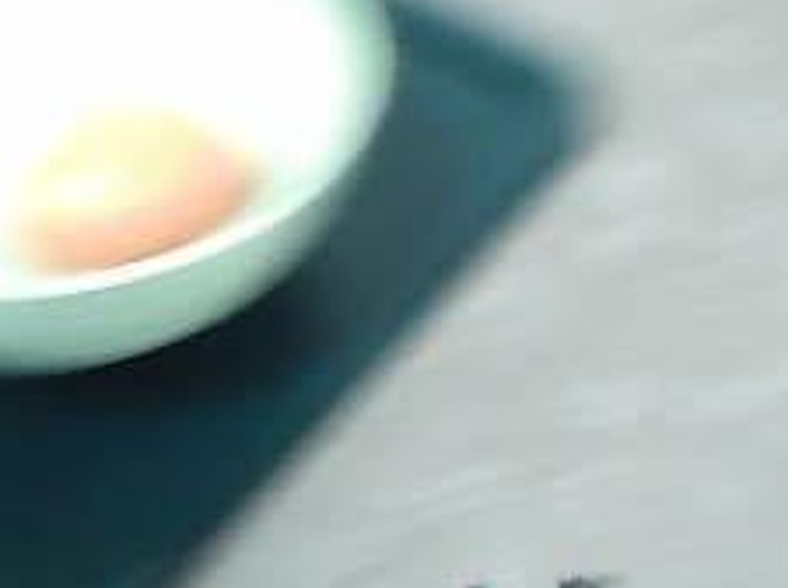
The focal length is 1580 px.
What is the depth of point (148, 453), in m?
0.355
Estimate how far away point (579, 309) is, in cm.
40.6
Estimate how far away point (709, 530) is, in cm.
36.5
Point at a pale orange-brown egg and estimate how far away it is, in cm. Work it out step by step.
Pixel: (134, 183)
Edges: (19, 219), (232, 148)
Span in pixels = √((232 - 19)² + (219 - 148)²) = 225 px
Physical span ≈ 5.1 cm
Distance = focal length × physical span / span in pixels = 1580 × 5.1 / 225 = 35.8 cm
